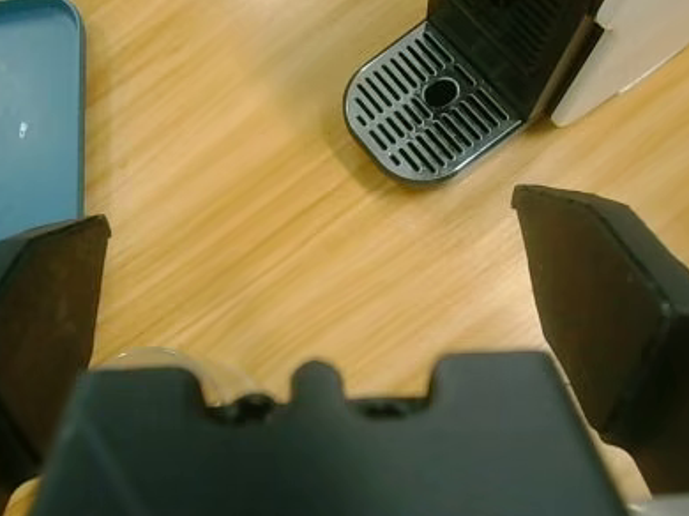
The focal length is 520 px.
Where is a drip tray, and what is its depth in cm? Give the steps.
Pixel: (421, 112)
Endpoints: (376, 58), (468, 163)
Size in pixels = sqrt((468 - 376)**2 + (163 - 58)**2) = 140 px
Real size ~ 8.1 cm
Depth = focal length * real size / size in pixels = 520 * 8.1 / 140 = 30.1 cm
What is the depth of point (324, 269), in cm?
30.6
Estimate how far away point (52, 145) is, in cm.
34.6
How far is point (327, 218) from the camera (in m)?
0.312
